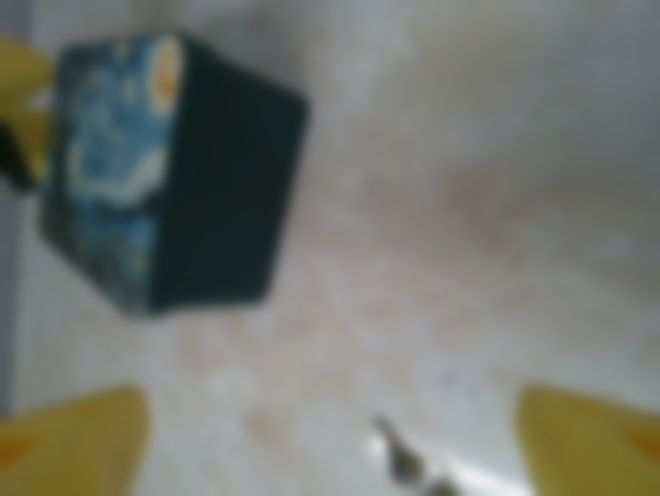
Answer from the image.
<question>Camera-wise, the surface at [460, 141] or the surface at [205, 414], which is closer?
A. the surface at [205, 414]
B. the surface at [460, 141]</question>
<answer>B</answer>
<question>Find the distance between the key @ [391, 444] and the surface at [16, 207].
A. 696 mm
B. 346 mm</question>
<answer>A</answer>
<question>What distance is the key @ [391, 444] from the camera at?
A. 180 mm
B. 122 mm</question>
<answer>A</answer>
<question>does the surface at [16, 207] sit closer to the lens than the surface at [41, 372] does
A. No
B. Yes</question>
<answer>A</answer>
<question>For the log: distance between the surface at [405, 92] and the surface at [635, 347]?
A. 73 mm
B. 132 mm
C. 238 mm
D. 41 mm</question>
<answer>B</answer>
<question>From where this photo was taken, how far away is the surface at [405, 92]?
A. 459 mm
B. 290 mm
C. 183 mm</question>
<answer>C</answer>
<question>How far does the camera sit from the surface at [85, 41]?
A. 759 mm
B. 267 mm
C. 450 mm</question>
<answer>C</answer>
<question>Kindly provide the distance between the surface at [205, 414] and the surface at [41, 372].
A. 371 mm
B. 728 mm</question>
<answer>A</answer>
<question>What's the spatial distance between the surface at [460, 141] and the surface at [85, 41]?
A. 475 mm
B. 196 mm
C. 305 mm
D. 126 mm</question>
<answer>A</answer>
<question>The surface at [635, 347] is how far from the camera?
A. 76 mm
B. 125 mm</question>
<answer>B</answer>
